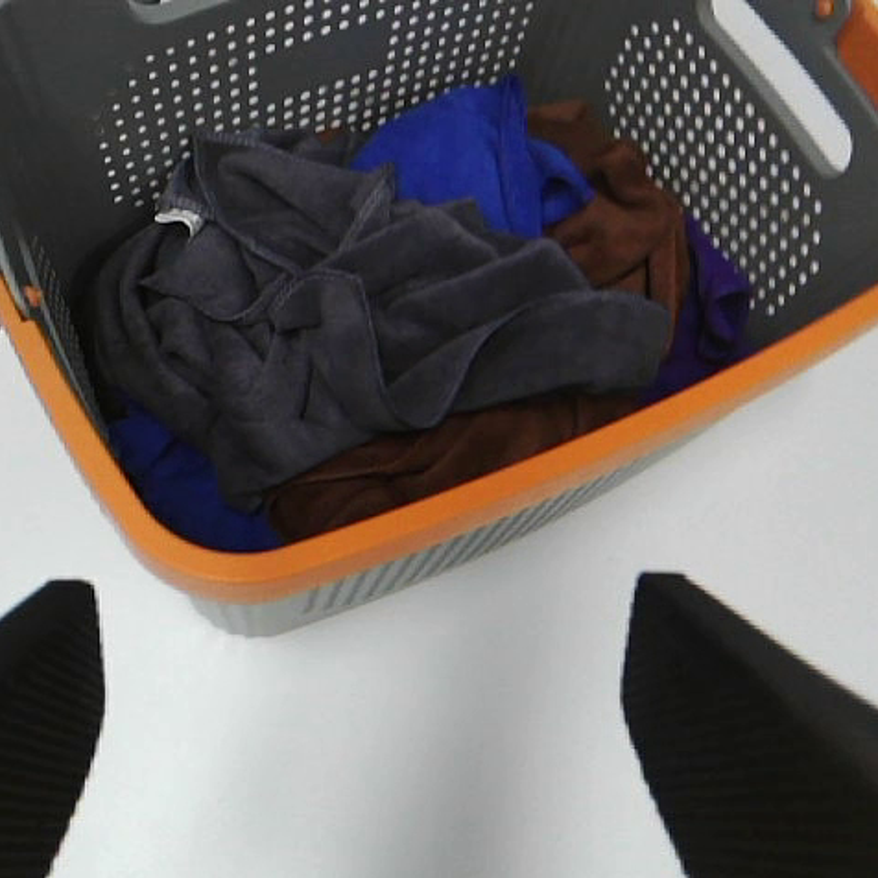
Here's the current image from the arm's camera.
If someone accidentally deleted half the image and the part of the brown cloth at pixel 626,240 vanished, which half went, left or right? right
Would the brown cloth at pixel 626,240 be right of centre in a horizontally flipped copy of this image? no
